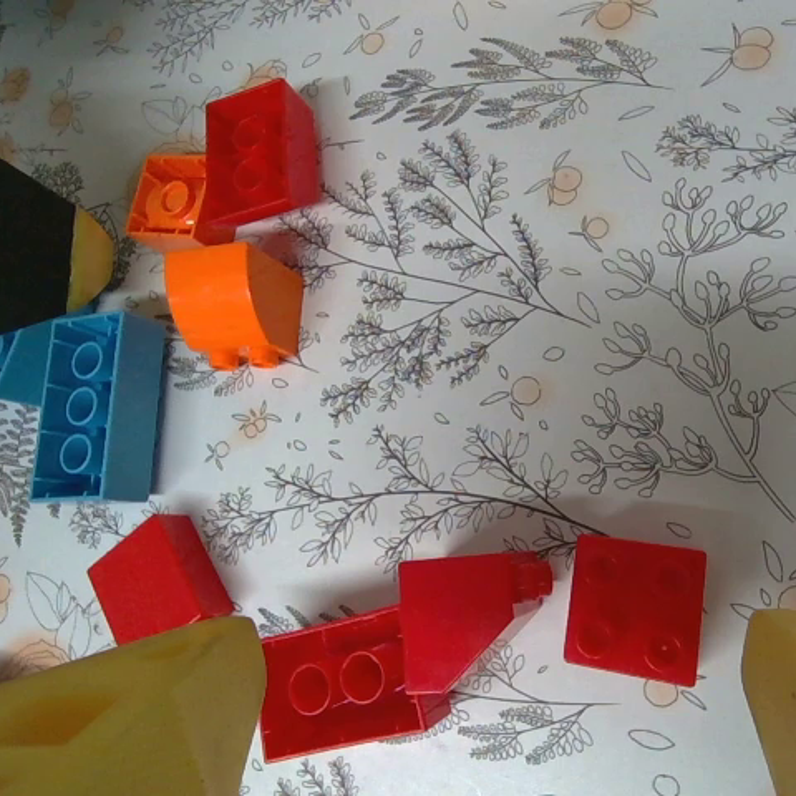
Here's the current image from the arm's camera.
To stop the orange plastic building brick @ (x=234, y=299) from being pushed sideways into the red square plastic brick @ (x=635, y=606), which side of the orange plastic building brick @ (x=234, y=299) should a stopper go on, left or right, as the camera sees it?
Right
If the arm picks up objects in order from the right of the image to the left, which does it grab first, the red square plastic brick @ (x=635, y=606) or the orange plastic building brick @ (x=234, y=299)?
The red square plastic brick
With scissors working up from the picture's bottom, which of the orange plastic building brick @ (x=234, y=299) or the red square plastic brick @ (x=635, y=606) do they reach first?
The red square plastic brick
